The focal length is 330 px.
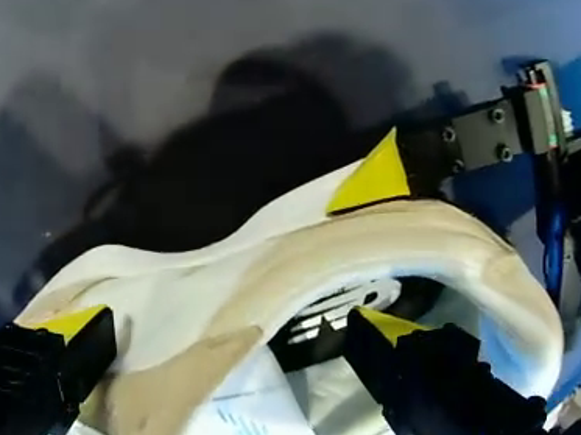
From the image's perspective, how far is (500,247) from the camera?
0.294 feet

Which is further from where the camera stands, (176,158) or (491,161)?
(176,158)

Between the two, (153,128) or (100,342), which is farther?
(153,128)

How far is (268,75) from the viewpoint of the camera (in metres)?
0.151

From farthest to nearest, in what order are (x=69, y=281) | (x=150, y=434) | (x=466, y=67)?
(x=466, y=67), (x=69, y=281), (x=150, y=434)

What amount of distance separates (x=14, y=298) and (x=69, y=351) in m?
0.154

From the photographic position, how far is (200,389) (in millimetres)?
68

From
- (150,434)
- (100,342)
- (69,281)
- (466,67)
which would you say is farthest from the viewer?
(466,67)

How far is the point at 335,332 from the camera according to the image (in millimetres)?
142

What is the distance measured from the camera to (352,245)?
0.289ft

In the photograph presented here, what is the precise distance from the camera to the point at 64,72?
132 mm

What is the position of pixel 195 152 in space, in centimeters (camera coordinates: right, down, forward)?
(-4.6, -3.2, 15.4)

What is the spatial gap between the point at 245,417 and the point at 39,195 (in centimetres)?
15.8

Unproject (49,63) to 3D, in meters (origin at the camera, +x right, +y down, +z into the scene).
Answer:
(-0.129, -0.083, 0.129)

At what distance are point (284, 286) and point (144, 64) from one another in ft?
0.426

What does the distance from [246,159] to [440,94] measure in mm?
117

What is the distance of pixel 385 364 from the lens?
84mm

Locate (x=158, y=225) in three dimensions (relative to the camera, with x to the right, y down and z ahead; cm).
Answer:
(-6.8, 0.5, 16.0)

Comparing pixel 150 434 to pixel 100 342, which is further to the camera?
pixel 100 342

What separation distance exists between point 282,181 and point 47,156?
0.130 metres

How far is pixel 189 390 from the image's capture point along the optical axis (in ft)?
0.224

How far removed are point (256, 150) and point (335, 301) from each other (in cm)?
8.1

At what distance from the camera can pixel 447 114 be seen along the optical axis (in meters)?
0.170
